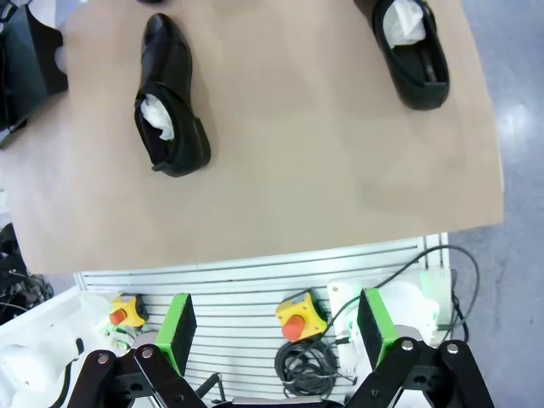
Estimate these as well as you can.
From this vantage point, how far off is the surface at x=57, y=342? Answer: approximately 0.616 metres
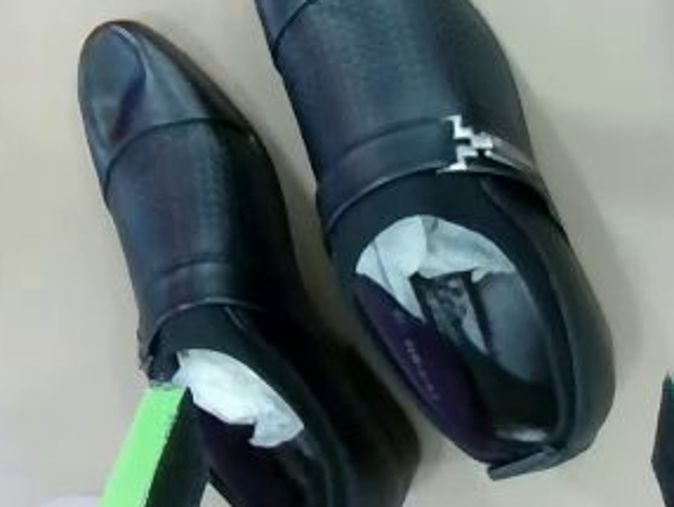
From this vantage point, how far off is the surface at x=12, y=461? Answer: approximately 0.522 metres
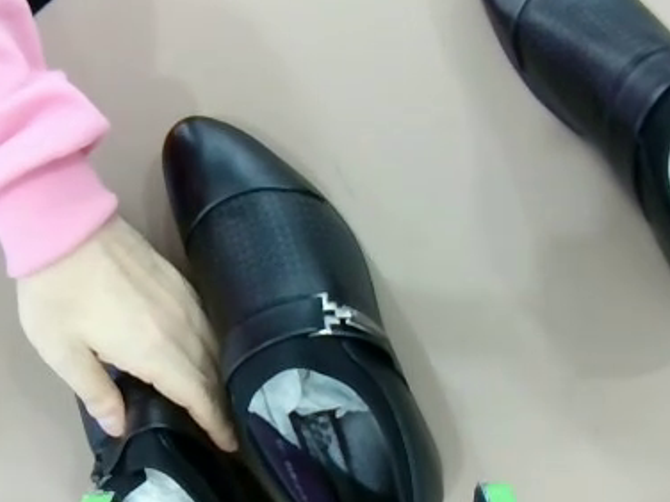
From this vantage point, how far off is the surface at x=619, y=2? Answer: approximately 0.306 metres
